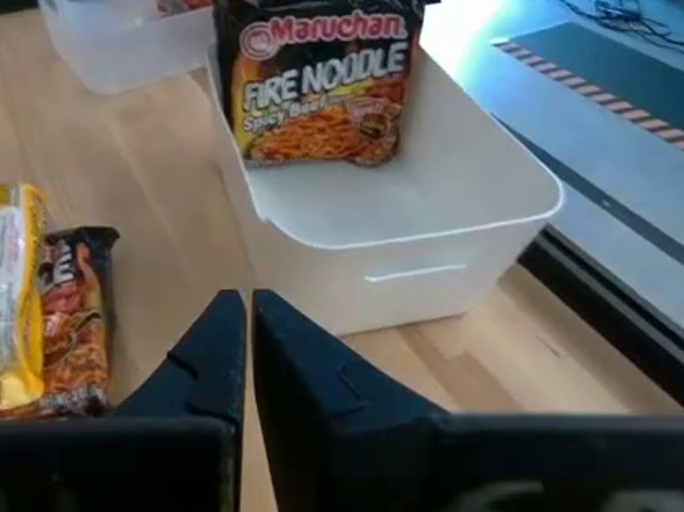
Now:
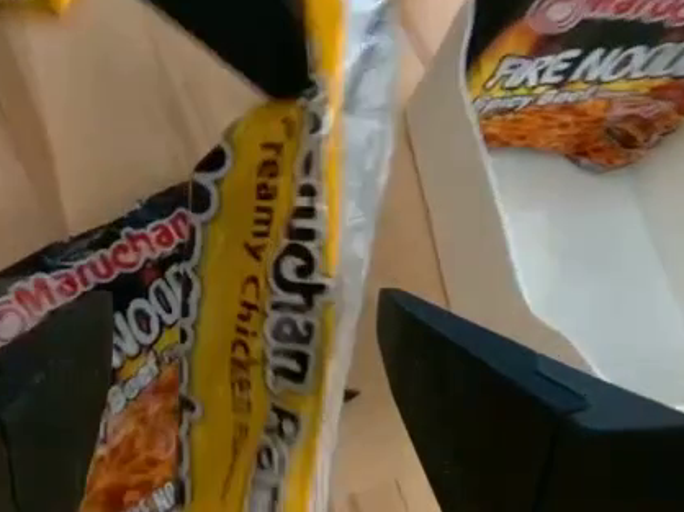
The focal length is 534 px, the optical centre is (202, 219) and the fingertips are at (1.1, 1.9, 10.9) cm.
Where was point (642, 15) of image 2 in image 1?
[320, 36]
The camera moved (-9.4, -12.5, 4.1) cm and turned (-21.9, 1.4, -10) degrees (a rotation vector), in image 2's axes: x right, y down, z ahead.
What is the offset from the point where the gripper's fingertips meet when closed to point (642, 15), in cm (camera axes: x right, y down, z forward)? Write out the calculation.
Same point in image 1: (320, 36)
Lens distortion: small
With the camera's turn undone = (320, 36) rotated by (21.9, -1.4, 10) degrees = (390, -207)
Shift in x = 390 - 642 = -252 px
Pixels from centre = 390 - 202 = 188 px
Depth = (focal length * move right - pixels from centre * move ahead) / shift = (534 * (-9.4) - 188 * 4.1) / (-252) = (-5019.6 - 770.8) / (-252) = -5790.4 / (-252) = 23.0 cm
Right of the camera: about 19.2 cm
Down from the camera: about -8.9 cm
From the fingertips = (right, down, depth) - fingertips = (19.2, -8.9, 23.0) - (1.1, 1.9, 10.9) = (18.1, -10.8, 12.1) cm
Between the fingers? no
